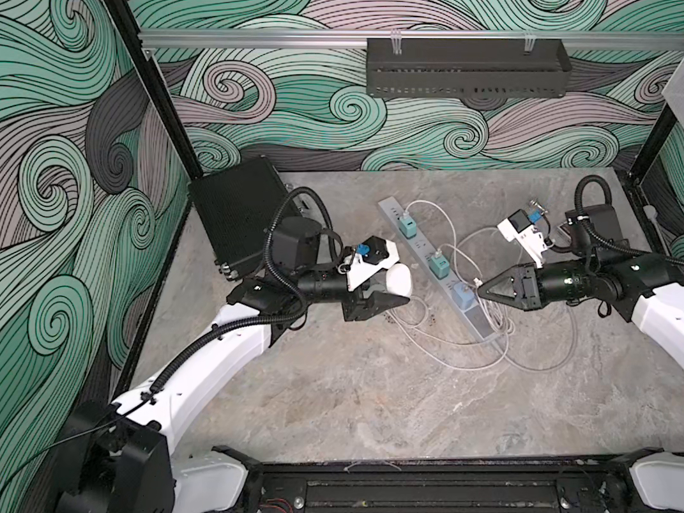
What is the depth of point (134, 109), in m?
1.000
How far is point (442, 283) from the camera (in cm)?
98.1
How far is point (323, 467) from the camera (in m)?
0.810
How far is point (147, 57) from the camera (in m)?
0.985
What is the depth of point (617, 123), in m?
1.166
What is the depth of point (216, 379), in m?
0.500
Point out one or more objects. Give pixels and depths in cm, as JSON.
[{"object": "white usb cable", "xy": [508, 340], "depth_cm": 93.0}, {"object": "beige coiled cable", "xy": [499, 368], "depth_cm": 89.9}, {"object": "small teal usb charger", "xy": [409, 229], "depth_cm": 103.5}]
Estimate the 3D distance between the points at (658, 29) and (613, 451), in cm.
83.5
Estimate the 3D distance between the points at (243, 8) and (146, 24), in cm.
20.9
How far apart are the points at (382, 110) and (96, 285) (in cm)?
70.8
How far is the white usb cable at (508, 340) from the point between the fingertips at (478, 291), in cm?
25.1
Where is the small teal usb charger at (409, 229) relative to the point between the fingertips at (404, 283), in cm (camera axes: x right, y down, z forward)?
1.5, -7.8, 27.7
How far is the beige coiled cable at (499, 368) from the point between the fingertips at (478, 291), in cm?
25.0
